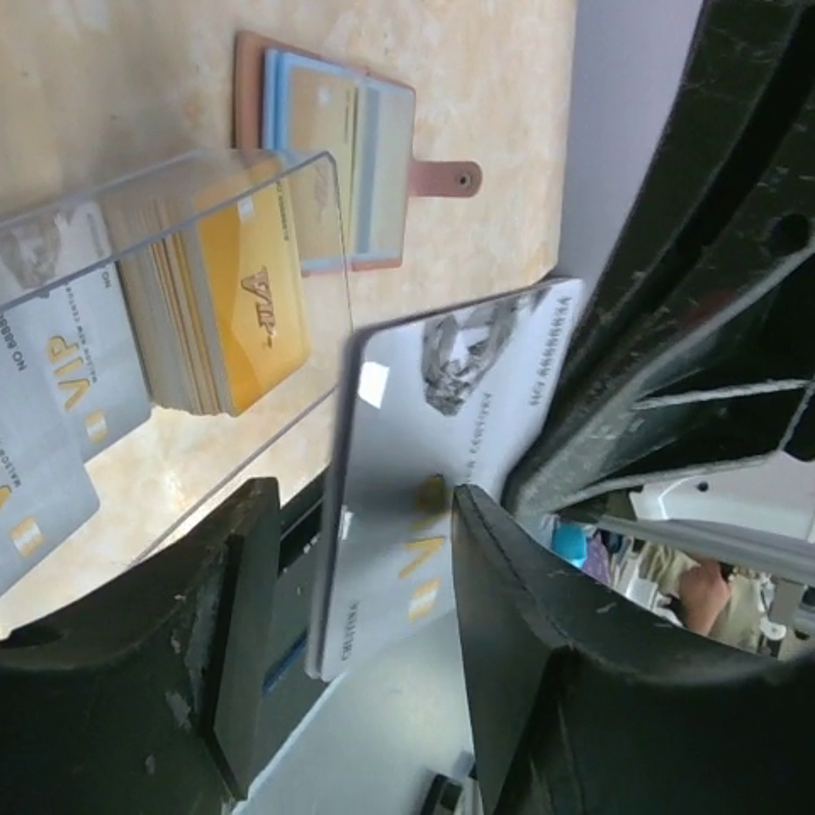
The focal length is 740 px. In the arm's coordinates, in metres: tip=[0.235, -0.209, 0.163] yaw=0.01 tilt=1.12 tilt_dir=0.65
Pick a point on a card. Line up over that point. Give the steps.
Card: pixel (450, 372)
Going straight down, the gripper lands at: (360, 502)
Gap right in the image ~ -0.002 m
Gap up in the image ~ 0.030 m
Image right, in the arm's axes = (cos(yaw), sin(yaw)) = (cos(0.01), sin(0.01)) = (1.000, 0.010)
Image up, in the arm's axes = (-sin(yaw), cos(yaw)) = (-0.010, 1.000)
Move = gap right * image right + gap up * image up = -0.002 * (1.000, 0.010) + 0.030 * (-0.010, 1.000) = (-0.002, 0.030) m
Target = tip + move = (0.235, -0.209) + (-0.002, 0.030) = (0.233, -0.179) m
Length of the move = sqrt((-0.002)**2 + 0.030**2) = 0.030 m
Lined up before moving (within 0.02 m)? 0.030 >= 0.02, so no
